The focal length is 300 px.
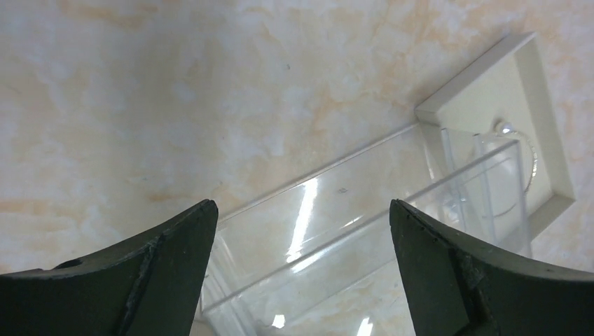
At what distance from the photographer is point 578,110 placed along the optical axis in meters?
0.37

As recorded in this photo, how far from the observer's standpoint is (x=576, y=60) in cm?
34.9

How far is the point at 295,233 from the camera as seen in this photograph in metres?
0.29

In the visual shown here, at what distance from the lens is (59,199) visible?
0.22 meters

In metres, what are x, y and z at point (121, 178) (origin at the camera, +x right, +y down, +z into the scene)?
(-0.137, 0.008, 0.227)

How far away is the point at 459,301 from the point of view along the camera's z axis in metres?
0.08

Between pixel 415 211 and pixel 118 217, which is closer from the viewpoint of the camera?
pixel 415 211

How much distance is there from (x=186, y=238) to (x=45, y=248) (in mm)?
189

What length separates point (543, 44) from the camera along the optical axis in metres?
0.33

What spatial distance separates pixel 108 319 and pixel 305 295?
261 mm

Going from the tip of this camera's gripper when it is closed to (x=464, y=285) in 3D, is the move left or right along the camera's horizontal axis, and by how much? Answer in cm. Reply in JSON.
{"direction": "right", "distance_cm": 4.3}

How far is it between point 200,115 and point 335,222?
16.0 cm

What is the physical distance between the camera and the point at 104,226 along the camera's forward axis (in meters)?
0.23

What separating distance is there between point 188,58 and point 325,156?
13.8 centimetres

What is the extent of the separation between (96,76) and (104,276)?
0.19 m

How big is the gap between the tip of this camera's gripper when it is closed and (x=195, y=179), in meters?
0.13

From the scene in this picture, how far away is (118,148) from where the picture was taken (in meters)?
0.22

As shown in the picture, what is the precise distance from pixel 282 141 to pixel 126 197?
131 mm

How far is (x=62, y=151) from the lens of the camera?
21.1 centimetres

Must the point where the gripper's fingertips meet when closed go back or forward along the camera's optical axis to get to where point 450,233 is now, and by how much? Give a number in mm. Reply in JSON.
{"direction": "back", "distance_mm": 51}

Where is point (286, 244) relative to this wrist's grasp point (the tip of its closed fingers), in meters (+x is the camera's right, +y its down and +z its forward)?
(-0.015, 0.053, 0.137)

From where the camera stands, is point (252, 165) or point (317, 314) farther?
point (317, 314)

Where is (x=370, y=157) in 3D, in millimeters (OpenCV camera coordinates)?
(66, -10, 292)

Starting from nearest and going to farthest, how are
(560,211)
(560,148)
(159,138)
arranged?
(159,138)
(560,148)
(560,211)

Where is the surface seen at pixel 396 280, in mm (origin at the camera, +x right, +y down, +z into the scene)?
(108, 128, 344)

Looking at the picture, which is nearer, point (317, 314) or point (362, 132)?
point (362, 132)

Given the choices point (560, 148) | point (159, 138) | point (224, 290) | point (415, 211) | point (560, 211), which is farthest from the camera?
point (560, 211)
